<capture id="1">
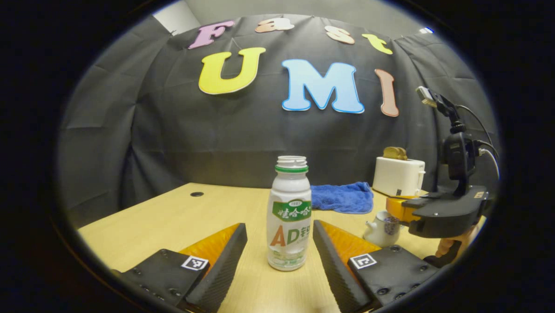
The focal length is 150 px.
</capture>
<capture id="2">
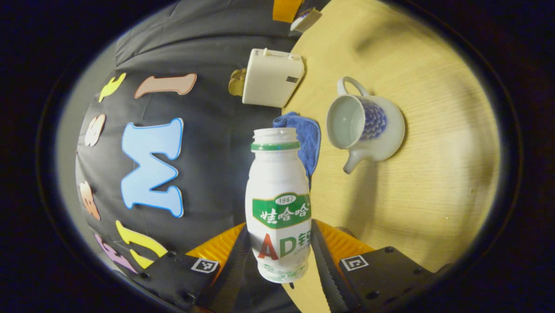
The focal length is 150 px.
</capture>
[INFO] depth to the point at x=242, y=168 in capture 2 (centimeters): 52.3
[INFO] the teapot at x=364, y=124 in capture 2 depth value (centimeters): 11.6
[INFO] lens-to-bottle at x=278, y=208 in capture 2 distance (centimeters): 9.6
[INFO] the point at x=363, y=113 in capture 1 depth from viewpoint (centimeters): 60.9
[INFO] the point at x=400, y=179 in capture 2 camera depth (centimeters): 13.0
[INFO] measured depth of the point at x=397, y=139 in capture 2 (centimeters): 12.1
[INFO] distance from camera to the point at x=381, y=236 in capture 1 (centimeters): 18.8
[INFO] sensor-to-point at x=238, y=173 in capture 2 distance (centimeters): 51.4
